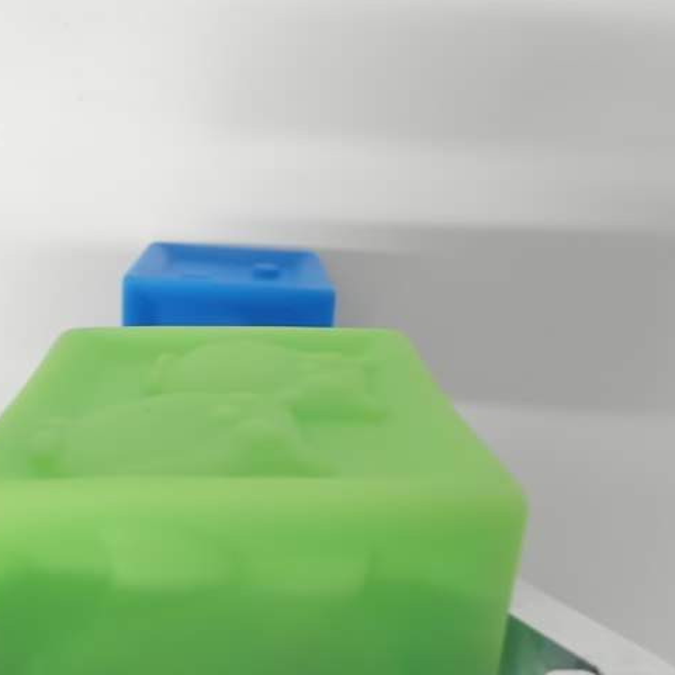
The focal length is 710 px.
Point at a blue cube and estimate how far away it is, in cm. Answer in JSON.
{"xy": [180, 284], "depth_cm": 18.0}
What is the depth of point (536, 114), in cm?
21.6
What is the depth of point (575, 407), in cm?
24.0
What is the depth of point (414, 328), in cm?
23.3
